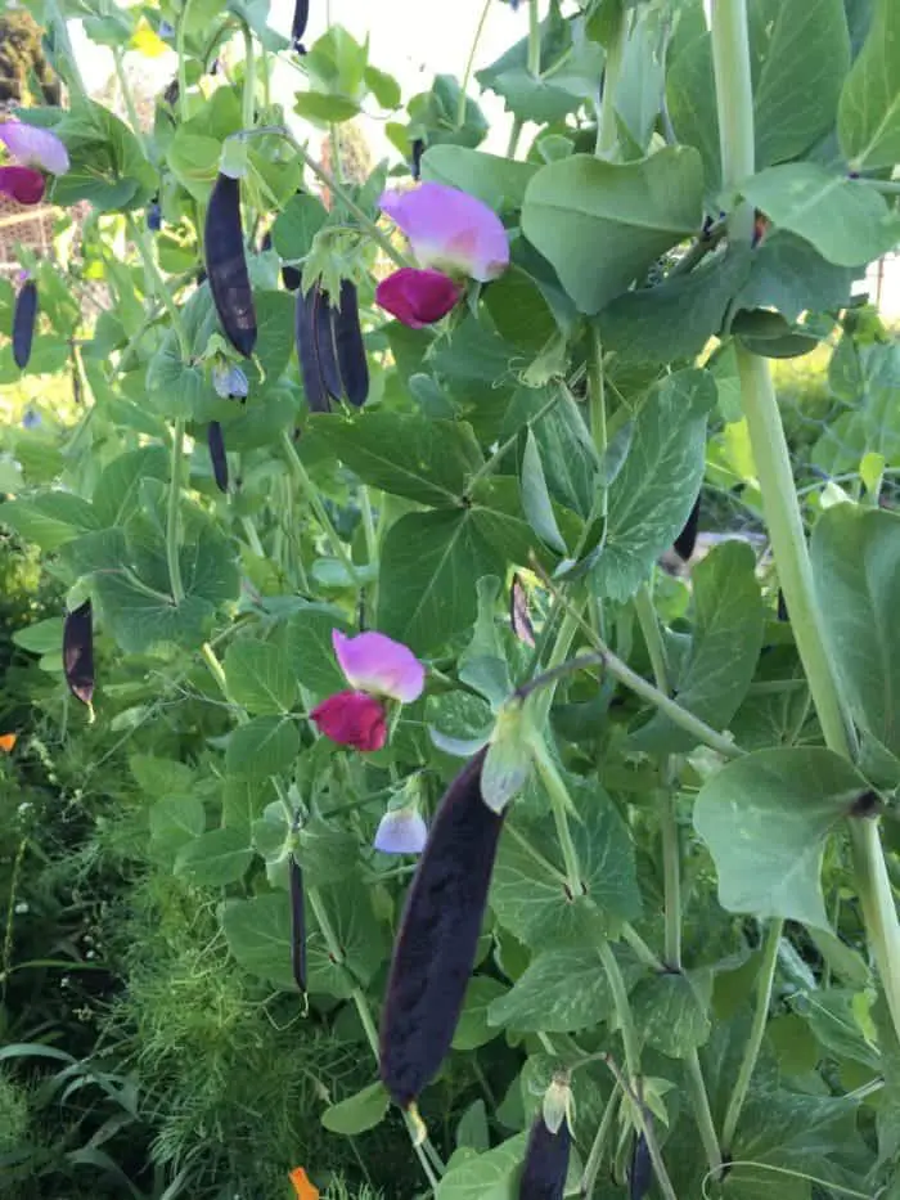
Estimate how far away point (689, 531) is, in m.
0.592
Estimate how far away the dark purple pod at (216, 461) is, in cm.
79.7
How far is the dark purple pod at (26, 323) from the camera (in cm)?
94.0
